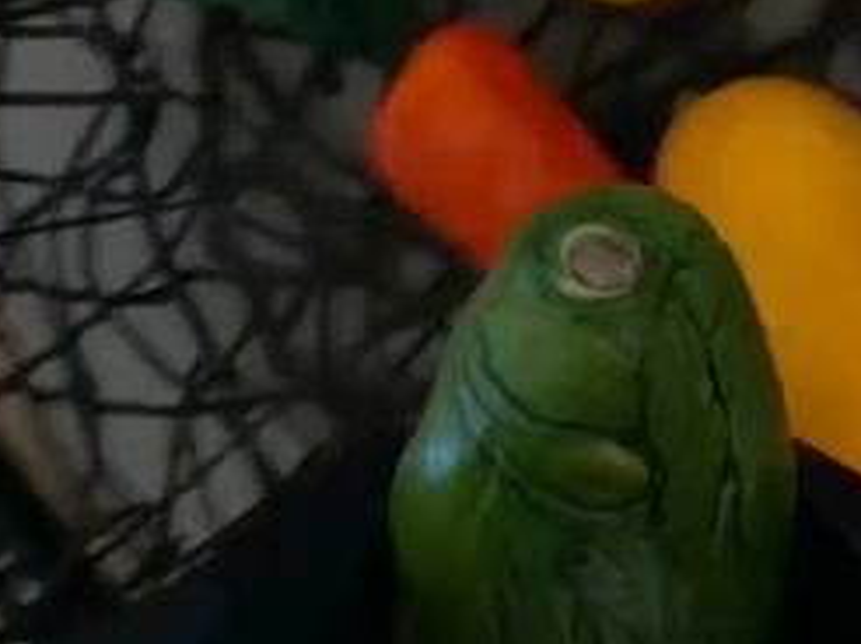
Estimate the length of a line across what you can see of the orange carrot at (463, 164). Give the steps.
Physical span ≈ 3.9 cm
Edges: (412, 211), (547, 89)
Span in pixels = √((547 − 412)² + (211 − 89)²) = 182 px
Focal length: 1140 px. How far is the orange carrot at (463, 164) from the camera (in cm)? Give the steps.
Depth = focal length × physical span ÷ span in pixels = 1140 × 3.9 ÷ 182 = 24.4 cm
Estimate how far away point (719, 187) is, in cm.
21.8
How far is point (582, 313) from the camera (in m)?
0.078
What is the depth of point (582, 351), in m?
0.077
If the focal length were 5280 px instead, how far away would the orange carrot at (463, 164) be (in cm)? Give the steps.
Depth = focal length × physical span ÷ span in pixels = 5280 × 3.9 ÷ 182 = 113.1 cm
